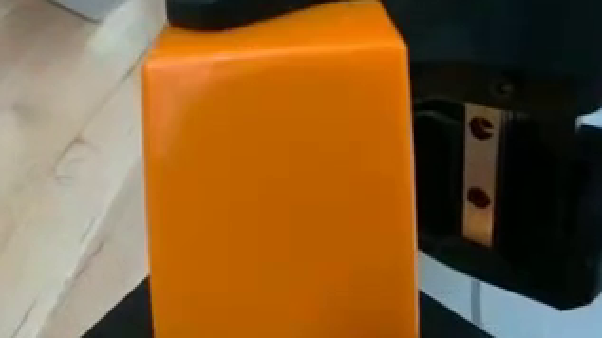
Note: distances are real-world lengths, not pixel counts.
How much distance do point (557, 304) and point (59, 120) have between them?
13.20 inches

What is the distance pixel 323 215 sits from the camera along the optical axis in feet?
0.235

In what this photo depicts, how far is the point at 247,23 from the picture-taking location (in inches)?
3.24

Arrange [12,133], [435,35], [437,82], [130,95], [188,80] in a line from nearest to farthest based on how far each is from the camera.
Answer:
[188,80] → [435,35] → [437,82] → [12,133] → [130,95]

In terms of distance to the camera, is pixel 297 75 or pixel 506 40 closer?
pixel 297 75

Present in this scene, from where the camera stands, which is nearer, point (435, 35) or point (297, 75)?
point (297, 75)

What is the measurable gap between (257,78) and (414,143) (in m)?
0.112

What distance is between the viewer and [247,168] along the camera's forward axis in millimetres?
70

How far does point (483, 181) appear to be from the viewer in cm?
15.8

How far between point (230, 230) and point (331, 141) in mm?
15

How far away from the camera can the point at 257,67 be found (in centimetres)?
7.0

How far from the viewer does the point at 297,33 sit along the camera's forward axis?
77 mm

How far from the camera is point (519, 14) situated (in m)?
0.113

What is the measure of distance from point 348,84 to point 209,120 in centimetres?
1.6

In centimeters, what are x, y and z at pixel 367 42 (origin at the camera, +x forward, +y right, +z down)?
(7.2, 0.7, -1.4)

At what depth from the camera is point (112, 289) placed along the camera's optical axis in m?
0.371

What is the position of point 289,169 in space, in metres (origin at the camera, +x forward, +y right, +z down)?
(0.071, -0.002, 0.000)

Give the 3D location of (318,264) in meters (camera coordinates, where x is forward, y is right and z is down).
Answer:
(0.072, 0.002, 0.011)

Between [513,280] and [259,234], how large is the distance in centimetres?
11.1

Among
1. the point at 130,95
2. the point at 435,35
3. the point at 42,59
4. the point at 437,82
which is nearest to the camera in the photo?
the point at 435,35

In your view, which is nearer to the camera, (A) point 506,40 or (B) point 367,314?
(B) point 367,314

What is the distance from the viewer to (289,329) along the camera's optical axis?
0.236 feet

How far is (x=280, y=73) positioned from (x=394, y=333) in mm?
33
